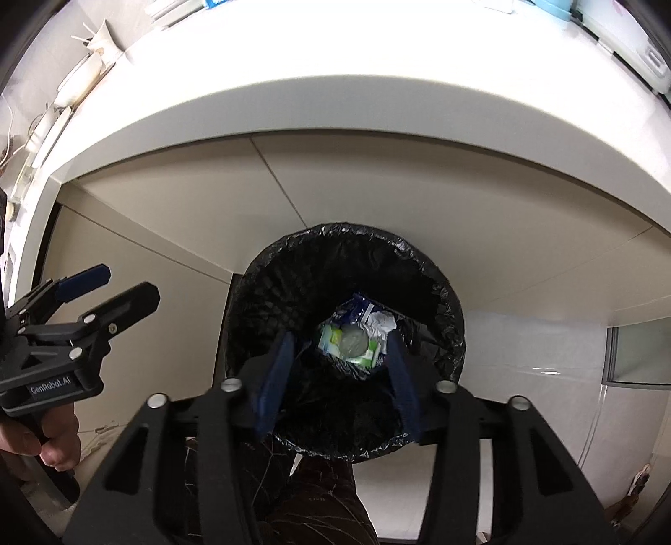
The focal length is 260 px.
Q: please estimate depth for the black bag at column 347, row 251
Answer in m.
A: About 0.328 metres.
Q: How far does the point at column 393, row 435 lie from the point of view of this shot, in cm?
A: It's roughly 23.9 centimetres from the lens.
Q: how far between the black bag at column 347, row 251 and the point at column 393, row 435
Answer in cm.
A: Just about 22.9 centimetres.
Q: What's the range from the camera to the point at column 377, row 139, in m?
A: Close to 0.155 metres.
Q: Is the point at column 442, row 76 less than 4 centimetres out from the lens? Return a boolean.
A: False
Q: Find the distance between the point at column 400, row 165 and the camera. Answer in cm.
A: That's 17.7 centimetres.
